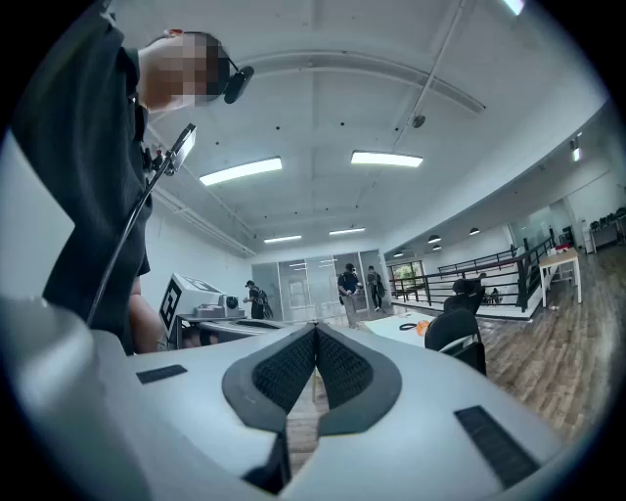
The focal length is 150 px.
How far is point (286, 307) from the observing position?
5206mm

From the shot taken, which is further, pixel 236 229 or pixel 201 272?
pixel 236 229

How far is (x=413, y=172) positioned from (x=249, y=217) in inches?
196.94

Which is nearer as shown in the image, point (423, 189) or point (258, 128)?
point (258, 128)

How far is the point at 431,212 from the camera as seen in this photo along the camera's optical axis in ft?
10.125

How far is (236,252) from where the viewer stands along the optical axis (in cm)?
477.1

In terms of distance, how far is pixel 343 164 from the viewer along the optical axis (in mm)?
2976

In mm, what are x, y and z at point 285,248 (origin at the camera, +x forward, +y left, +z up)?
(5654, 1285, 77)

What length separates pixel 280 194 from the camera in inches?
146.01

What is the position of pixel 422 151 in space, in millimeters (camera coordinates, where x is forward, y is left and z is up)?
(2388, -2220, 2112)

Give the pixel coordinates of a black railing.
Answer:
(478, 266)

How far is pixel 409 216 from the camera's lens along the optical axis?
4007mm

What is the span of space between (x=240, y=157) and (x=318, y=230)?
395.6cm

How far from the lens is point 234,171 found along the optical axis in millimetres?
1664

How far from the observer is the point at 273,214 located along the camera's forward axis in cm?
465.2

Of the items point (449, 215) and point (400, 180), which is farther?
point (400, 180)

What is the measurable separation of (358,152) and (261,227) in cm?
430.7

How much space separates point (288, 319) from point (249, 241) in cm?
331.8
